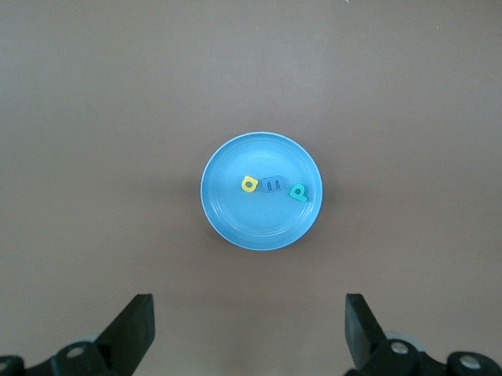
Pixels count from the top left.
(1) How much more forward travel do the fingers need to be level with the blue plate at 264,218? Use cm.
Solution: Looks like 38.6 centimetres.
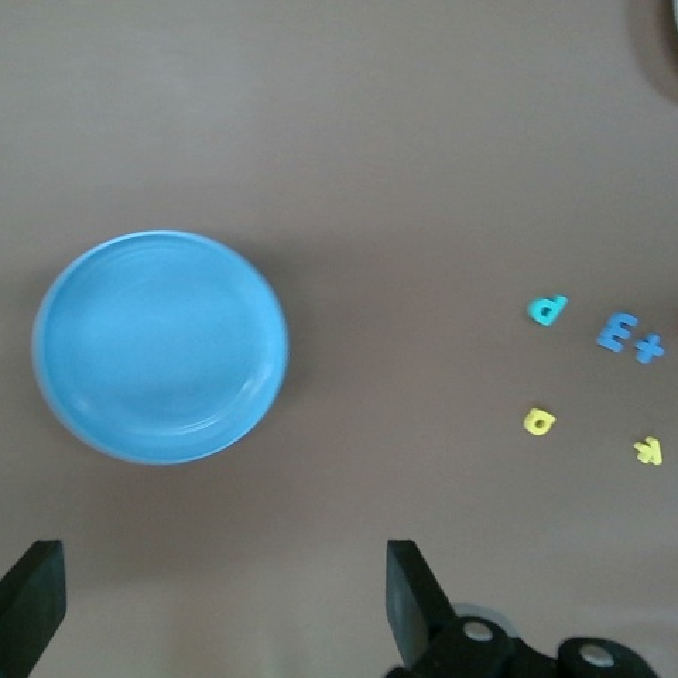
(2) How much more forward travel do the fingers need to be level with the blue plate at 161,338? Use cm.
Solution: Looks like 29.6 centimetres.
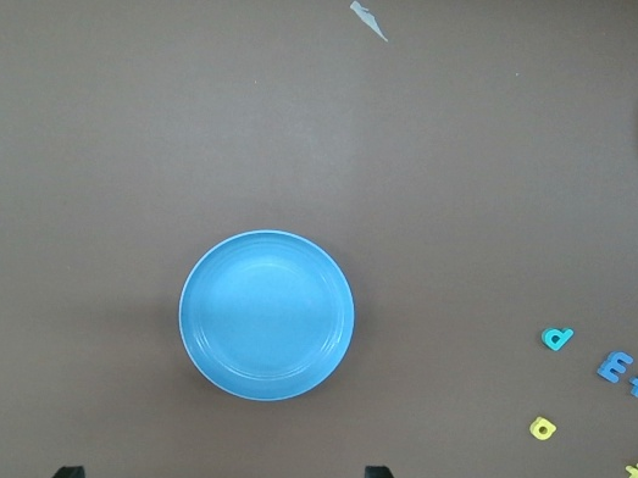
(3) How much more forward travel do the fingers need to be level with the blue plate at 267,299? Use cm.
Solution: Looks like 38.8 centimetres.
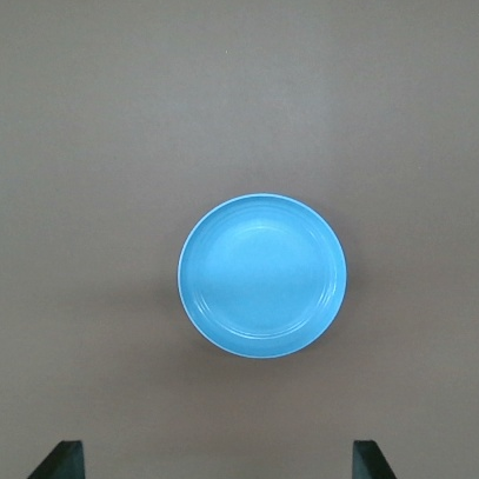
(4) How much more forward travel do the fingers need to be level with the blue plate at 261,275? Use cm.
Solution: Looks like 39.3 centimetres.
